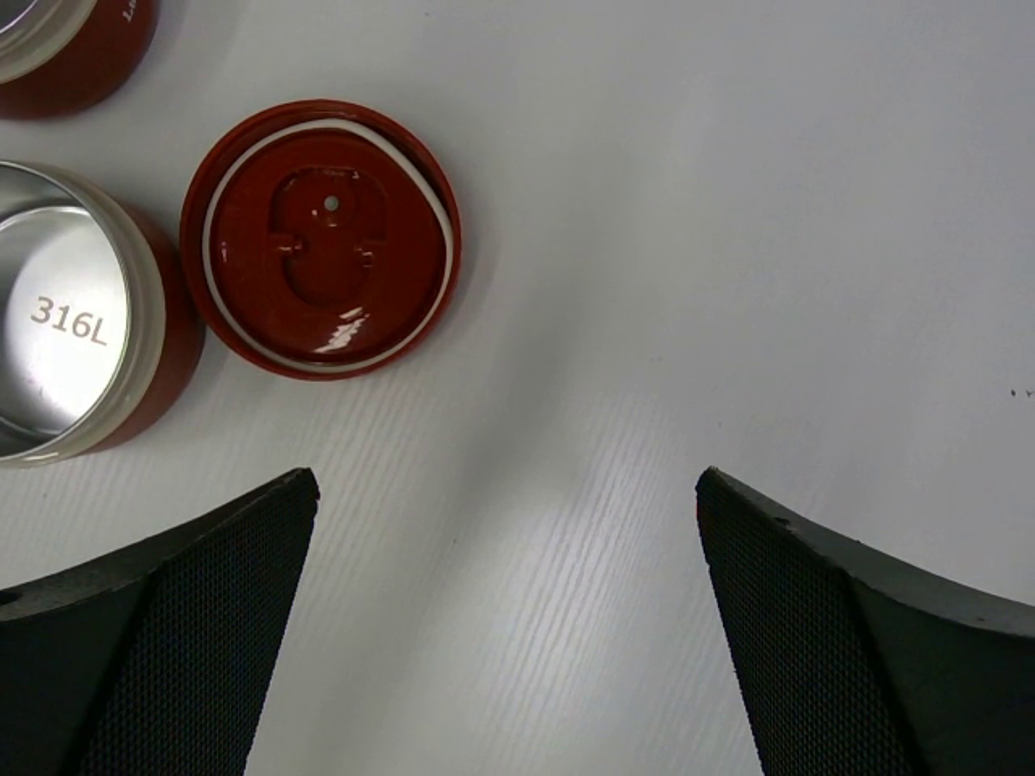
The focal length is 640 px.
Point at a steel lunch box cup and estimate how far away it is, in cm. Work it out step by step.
Position in the image: (102, 332)
Endpoints: (101, 191), (101, 448)
Apparent size = 448 - 191 = 257 px
Physical size ≈ 9.9 cm
Depth = focal length * physical size / apparent size = 640 * 9.9 / 257 = 24.7 cm
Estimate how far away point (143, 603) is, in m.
0.08
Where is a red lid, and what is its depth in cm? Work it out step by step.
Position in the image: (321, 222)
Endpoints: (181, 240), (460, 240)
Apparent size = 460 - 181 = 279 px
Physical size ≈ 11.6 cm
Depth = focal length * physical size / apparent size = 640 * 11.6 / 279 = 26.6 cm
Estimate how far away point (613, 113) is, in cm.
28.4
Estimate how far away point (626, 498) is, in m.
0.29
